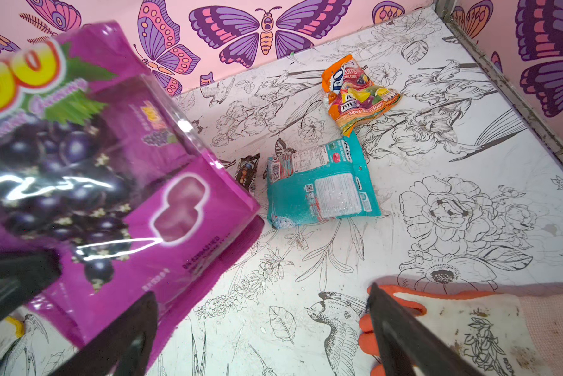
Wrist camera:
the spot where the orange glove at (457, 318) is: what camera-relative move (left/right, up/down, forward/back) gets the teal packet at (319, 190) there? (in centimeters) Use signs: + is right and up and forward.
+11.7, -12.2, -10.6

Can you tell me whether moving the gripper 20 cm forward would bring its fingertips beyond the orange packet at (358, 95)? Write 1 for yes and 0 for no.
0

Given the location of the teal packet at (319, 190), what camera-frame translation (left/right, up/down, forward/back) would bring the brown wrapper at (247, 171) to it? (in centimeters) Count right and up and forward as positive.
+11.6, -2.9, -5.9

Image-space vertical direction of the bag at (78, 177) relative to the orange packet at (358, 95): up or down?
down

